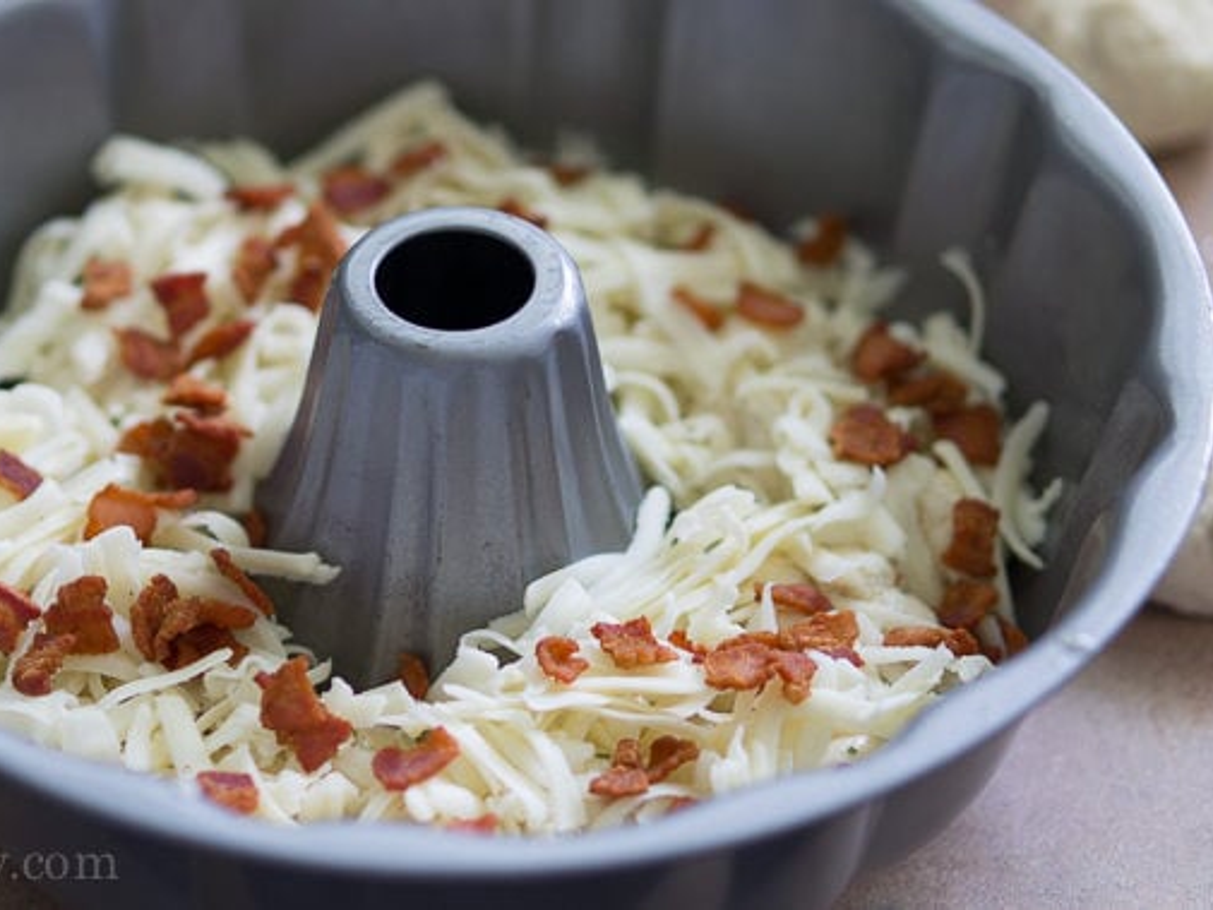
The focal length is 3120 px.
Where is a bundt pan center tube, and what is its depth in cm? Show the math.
Pixel: (443, 438)
Opposite edges: (371, 683), (505, 217)
Size in the image = sqrt((505 - 371)**2 + (683 - 217)**2) = 485 px
Real size ~ 7.9 cm
Distance = focal length * real size / size in the image = 3120 * 7.9 / 485 = 50.8 cm
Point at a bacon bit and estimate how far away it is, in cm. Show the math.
Pixel: (186, 450)
Opposite edges: (118, 442), (234, 455)
Size in the image = sqrt((234 - 118)**2 + (455 - 442)**2) = 117 px
Real size ~ 2.0 cm
Distance = focal length * real size / size in the image = 3120 * 2.0 / 117 = 53.3 cm
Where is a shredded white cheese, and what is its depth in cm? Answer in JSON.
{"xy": [491, 699], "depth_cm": 48.3}
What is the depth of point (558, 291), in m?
0.497
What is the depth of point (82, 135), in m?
0.584
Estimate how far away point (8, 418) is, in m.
0.531
